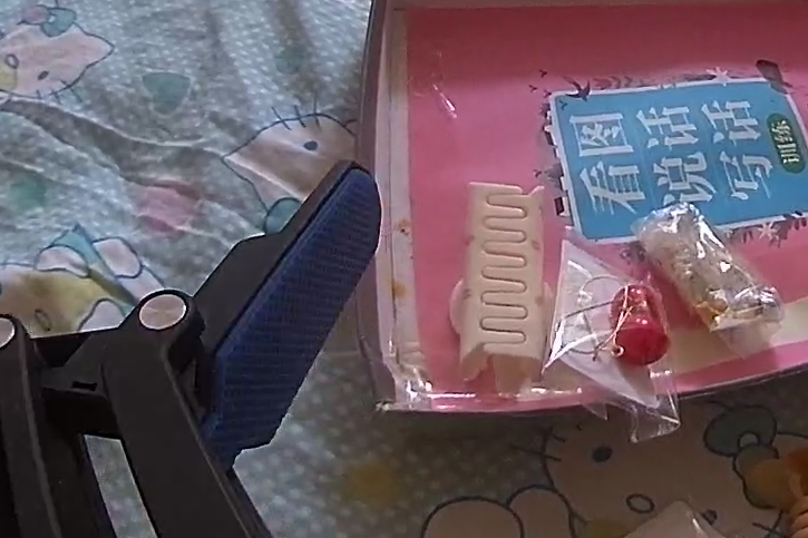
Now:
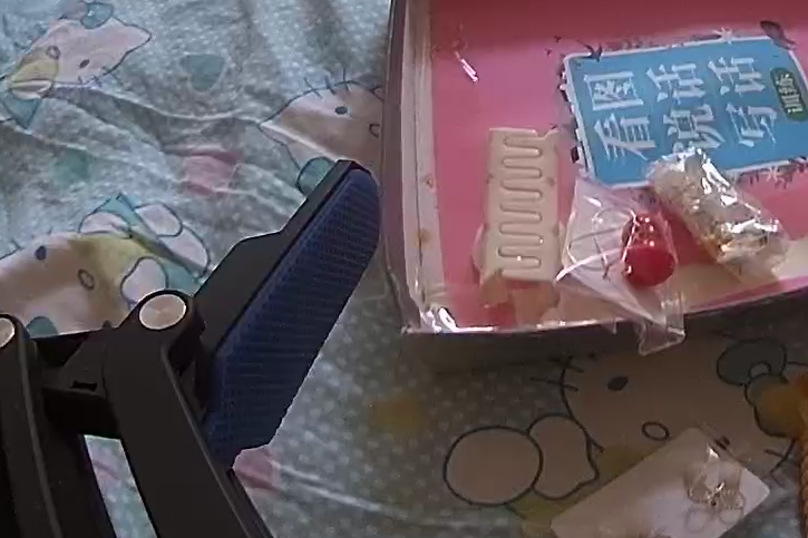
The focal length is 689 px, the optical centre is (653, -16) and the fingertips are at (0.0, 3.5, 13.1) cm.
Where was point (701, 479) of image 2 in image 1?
out of view
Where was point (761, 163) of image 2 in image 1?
[755, 218]
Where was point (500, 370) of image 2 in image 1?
[479, 438]
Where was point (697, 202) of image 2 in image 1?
[689, 266]
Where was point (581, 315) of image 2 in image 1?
[566, 391]
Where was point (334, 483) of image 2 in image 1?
out of view
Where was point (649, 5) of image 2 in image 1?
[640, 39]
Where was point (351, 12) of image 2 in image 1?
[324, 35]
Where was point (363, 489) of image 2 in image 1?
out of view
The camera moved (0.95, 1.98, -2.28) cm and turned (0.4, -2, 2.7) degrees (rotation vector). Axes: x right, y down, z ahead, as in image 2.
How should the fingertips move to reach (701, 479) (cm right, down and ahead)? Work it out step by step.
In image 1: out of view, so can't triangulate
Depth by eye ≈ 18.3 cm
Right of the camera ≈ 1.6 cm
Down from the camera ≈ 16.3 cm
From the fingertips = (right, down, depth) - fingertips = (1.6, 16.3, 18.3) - (0.0, 3.5, 13.1) = (1.6, 12.8, 5.2) cm
Between the fingers? no
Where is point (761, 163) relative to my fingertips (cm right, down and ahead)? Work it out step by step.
In image 1: (755, 218)
Lens distortion: too large to triangulate
Depth by eye ≈ 30.9 cm
Right of the camera ≈ 5.0 cm
Down from the camera ≈ 8.3 cm
From the fingertips = (right, down, depth) - fingertips = (5.0, 8.3, 30.9) - (0.0, 3.5, 13.1) = (5.0, 4.8, 17.8) cm
Between the fingers? no
